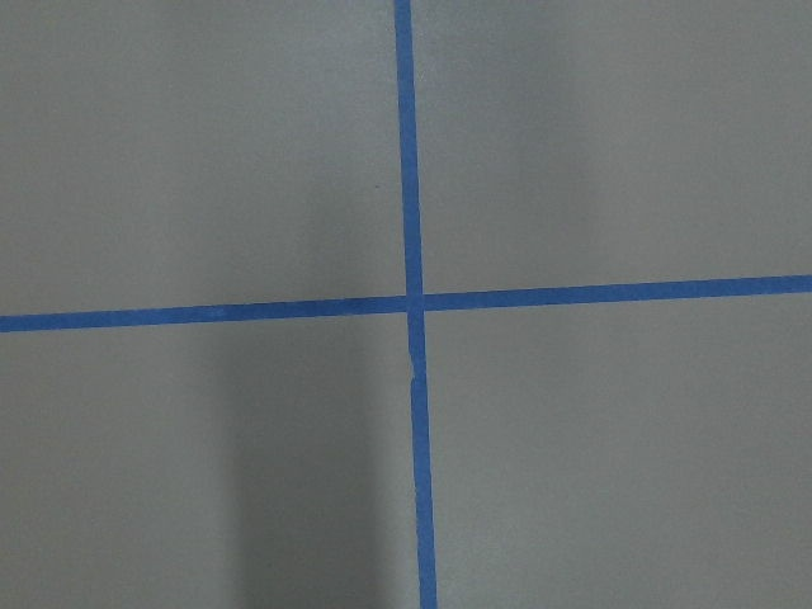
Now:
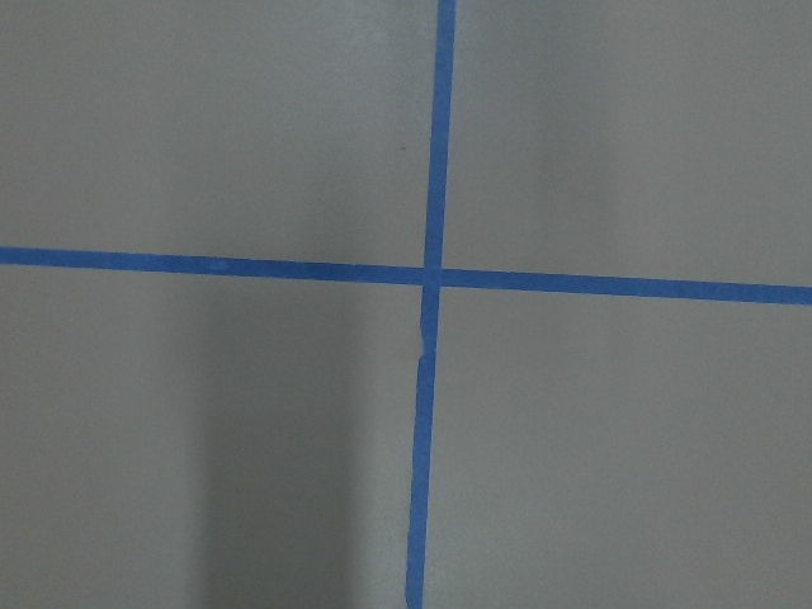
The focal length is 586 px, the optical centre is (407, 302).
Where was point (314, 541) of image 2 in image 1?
[329, 564]
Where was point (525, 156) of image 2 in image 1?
[491, 182]
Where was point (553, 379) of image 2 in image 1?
[540, 389]
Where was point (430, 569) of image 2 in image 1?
[442, 582]
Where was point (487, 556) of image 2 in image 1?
[495, 564]
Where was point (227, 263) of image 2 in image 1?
[224, 309]
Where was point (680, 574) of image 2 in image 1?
[684, 565]
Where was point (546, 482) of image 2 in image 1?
[544, 488]
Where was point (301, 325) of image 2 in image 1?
[297, 361]
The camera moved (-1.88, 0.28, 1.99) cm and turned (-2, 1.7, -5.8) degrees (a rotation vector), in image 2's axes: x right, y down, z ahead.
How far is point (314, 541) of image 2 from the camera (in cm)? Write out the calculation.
Same point in image 1: (329, 564)
Lens distortion: small
With the camera's turn undone = (329, 564) rotated by (2, -1.7, 5.8) degrees = (288, 531)
Parallax in x = 288 − 314 = -26 px
Pixels from centre = 288 − 407 = -119 px
Depth = (focal length × move right − pixels from centre × move ahead) / parallax = (586 × (-1.88) − (-119) × 1.99) / (-26) = (-1101.68 − (-236.81)) / (-26) = -864.87 / (-26) = 33.3 cm
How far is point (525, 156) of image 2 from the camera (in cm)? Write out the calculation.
Same point in image 1: (491, 182)
Lens distortion: small
With the camera's turn undone = (491, 182) rotated by (2, -1.7, 5.8) degrees = (487, 169)
Parallax in x = 487 − 525 = -38 px
Pixels from centre = 487 − 407 = 80 px
Depth = (focal length × move right − pixels from centre × move ahead) / parallax = (586 × (-1.88) − 80 × 1.99) / (-38) = (-1101.68 − 159.2) / (-38) = -1260.88 / (-38) = 33.2 cm
